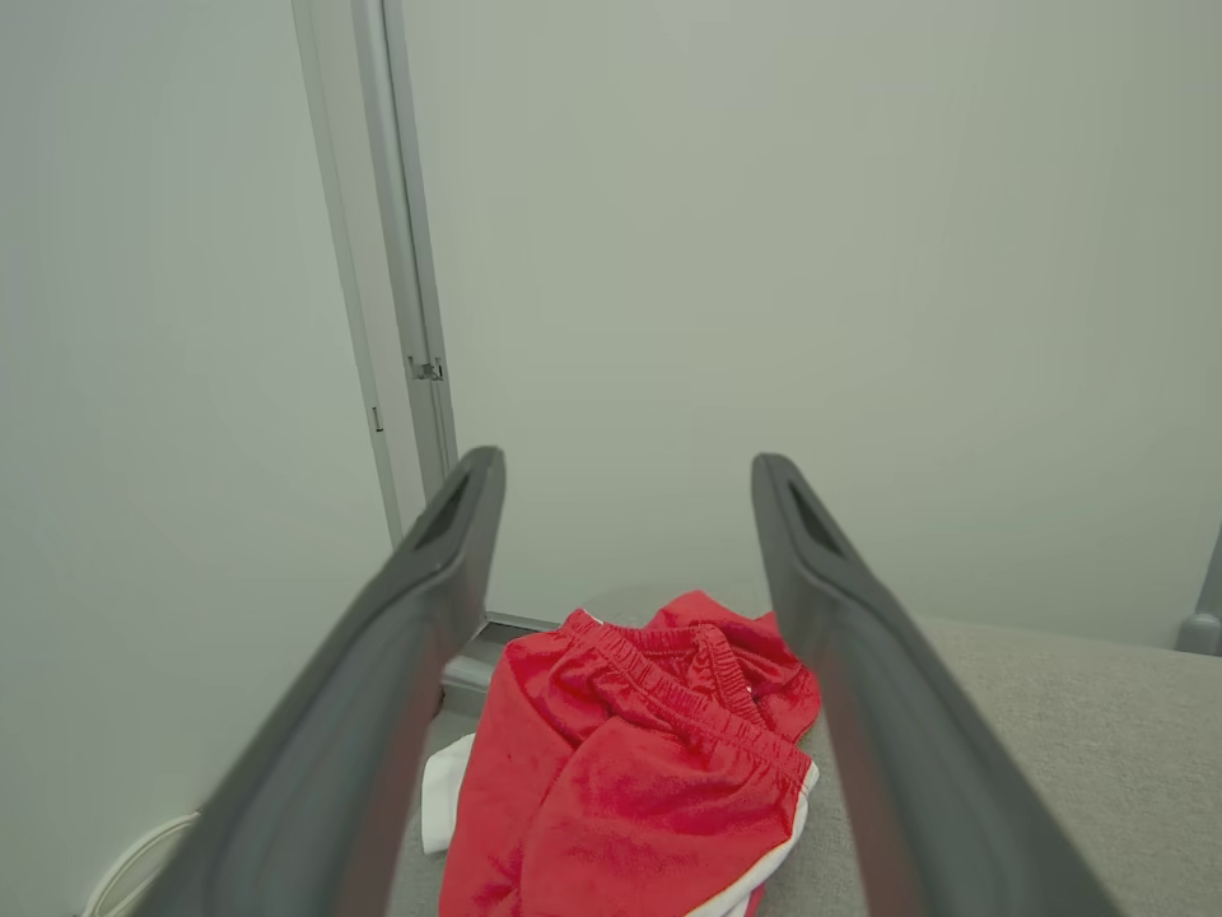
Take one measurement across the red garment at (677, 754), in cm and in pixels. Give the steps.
True span ≈ 15.8 cm
Edges: (471, 754), (805, 754)
Span in pixels = 805 - 471 = 334 px
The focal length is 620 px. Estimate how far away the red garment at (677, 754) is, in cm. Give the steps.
Depth = focal length × true span / span in pixels = 620 × 15.8 / 334 = 29.3 cm
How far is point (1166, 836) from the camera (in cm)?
27.6
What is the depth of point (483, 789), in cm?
28.3
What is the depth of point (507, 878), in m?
0.251
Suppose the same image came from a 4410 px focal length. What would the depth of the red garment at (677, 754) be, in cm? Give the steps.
Depth = focal length × true span / span in pixels = 4410 × 15.8 / 334 = 208.6 cm
